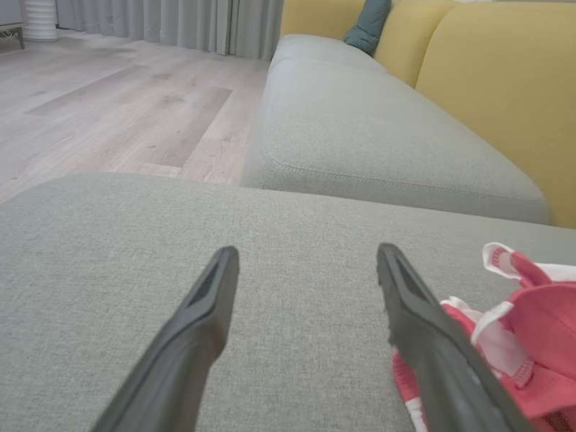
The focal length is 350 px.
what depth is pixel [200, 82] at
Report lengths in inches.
about 91.2 inches

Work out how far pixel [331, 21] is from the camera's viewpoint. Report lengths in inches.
about 96.8 inches

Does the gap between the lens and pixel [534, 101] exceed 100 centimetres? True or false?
false

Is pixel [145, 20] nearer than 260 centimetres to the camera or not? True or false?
false

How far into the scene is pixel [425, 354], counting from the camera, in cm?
about 7.2 centimetres

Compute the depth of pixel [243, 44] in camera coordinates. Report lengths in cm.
about 340.9 centimetres

